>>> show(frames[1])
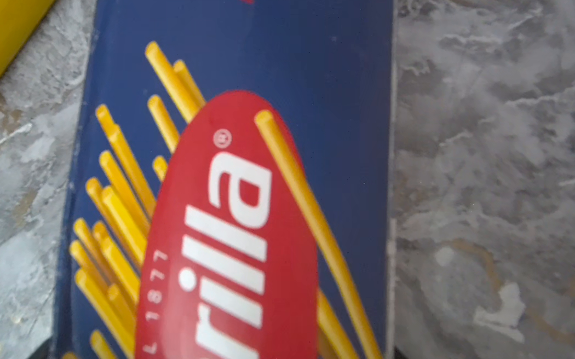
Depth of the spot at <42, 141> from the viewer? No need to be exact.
around 104 millimeters
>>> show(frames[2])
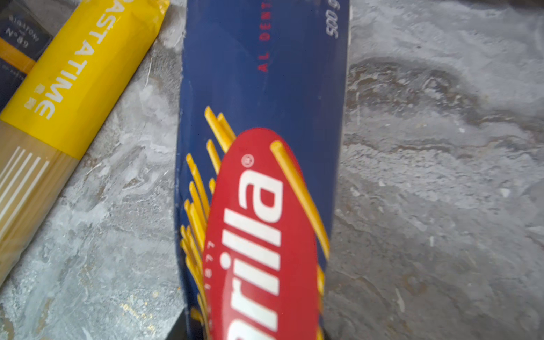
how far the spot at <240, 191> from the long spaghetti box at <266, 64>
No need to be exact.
around 42 millimeters
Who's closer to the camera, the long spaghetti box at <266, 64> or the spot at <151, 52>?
the long spaghetti box at <266, 64>
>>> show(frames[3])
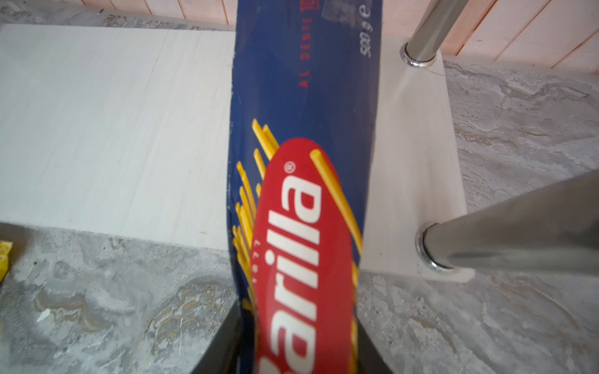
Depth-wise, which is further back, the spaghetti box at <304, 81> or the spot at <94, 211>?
the spot at <94, 211>
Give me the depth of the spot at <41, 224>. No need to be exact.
around 159 millimeters
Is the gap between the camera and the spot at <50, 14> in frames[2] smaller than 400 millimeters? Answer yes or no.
yes
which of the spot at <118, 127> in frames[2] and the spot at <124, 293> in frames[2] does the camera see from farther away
the spot at <118, 127> in frames[2]
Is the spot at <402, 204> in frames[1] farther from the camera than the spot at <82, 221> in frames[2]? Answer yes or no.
no
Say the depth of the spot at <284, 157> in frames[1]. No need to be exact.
around 68 millimeters
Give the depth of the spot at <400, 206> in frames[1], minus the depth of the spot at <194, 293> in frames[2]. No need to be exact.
50 millimeters
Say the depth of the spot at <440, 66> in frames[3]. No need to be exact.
around 183 millimeters
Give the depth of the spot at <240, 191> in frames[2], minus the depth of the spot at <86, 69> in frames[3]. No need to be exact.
-147 millimeters
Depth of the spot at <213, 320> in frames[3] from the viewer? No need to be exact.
around 188 millimeters
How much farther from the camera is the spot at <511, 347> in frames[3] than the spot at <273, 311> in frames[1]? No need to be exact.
107 millimeters
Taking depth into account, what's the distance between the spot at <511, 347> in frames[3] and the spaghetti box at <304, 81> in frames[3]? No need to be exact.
around 258 millimeters
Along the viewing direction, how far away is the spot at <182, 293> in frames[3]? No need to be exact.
around 197 millimeters
